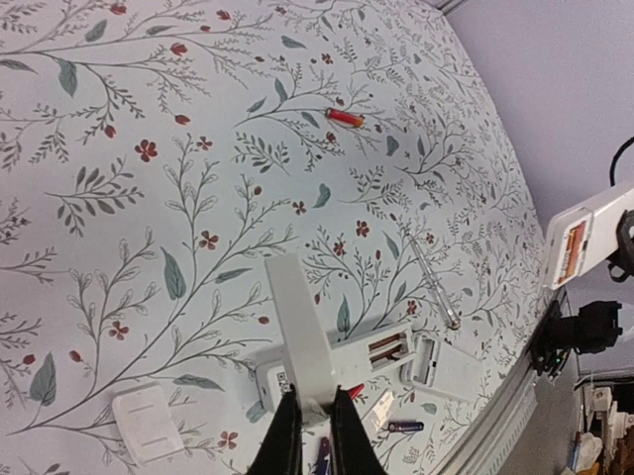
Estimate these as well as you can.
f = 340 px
From where the camera sits, does the orange-red battery at (344, 117) lie nearer than the thin white plastic cover plate at (298, 328)? No.
How far is it from the thin white plastic cover plate at (298, 328) over to the orange-red battery at (344, 117) in centimeters? Just the number. 28.9
How distant is the spot at (461, 326) from the spot at (195, 322) in centimeters? Just the number. 30.3
